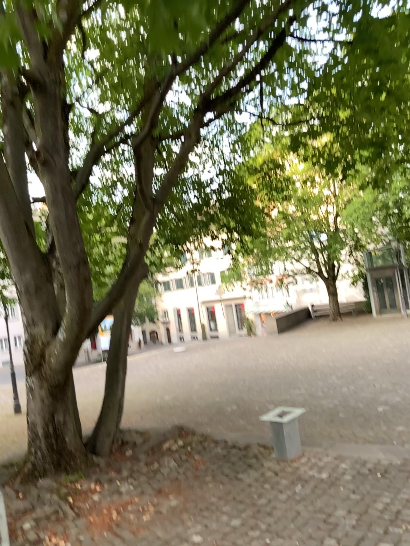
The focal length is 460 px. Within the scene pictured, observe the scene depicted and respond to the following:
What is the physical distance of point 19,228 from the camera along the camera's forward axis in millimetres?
4250

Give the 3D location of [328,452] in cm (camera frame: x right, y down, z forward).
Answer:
(114, 167, 420)

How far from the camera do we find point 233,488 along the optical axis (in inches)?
147

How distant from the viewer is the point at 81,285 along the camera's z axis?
12.7 ft

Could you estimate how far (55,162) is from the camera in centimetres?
355

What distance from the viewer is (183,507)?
356 cm

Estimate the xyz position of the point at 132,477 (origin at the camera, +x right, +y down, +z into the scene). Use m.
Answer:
(-0.68, 1.91, 4.20)

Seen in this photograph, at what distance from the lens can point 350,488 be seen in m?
3.44

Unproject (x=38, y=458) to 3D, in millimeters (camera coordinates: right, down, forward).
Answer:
(-1634, 1829, 4445)

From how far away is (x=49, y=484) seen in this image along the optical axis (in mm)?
4176

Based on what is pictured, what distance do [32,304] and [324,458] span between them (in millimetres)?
3034

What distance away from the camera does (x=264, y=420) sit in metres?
4.32

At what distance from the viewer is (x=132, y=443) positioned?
16.1ft

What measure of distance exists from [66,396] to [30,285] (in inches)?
45.9

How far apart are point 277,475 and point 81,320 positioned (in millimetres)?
2149
